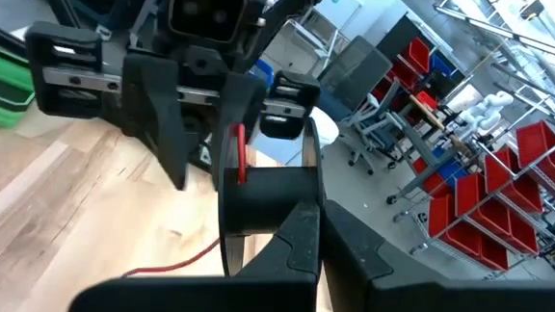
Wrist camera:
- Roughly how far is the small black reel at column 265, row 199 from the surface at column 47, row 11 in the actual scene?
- Roughly 8.9 feet in a straight line.
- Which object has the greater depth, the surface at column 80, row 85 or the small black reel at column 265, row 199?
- The surface at column 80, row 85 is farther.
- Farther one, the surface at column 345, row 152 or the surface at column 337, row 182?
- The surface at column 345, row 152 is deeper.
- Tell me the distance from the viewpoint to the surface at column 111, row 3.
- 7.5 feet.
